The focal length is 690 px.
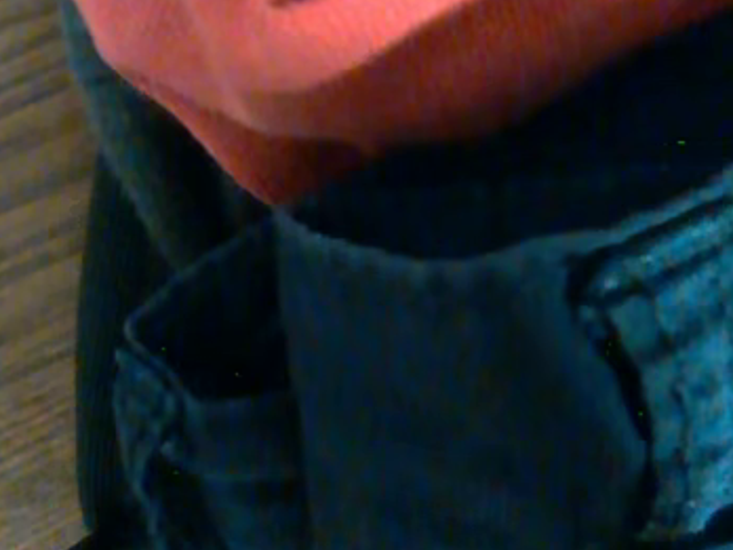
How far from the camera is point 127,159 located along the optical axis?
0.291 feet

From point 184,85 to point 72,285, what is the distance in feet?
0.107

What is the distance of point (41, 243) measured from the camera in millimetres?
91

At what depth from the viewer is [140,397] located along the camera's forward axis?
79 millimetres

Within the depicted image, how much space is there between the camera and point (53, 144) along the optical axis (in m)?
0.089

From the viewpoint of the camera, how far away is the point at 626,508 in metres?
0.078

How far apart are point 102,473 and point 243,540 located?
0.082ft

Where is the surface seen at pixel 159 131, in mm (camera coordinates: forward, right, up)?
(88, -27, 18)

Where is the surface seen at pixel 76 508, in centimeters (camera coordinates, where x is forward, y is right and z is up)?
(9.8, -4.1, -3.4)

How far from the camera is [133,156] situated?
89 mm

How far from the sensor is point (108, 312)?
91 mm

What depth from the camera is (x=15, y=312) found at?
91 millimetres

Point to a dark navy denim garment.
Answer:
[449, 428]
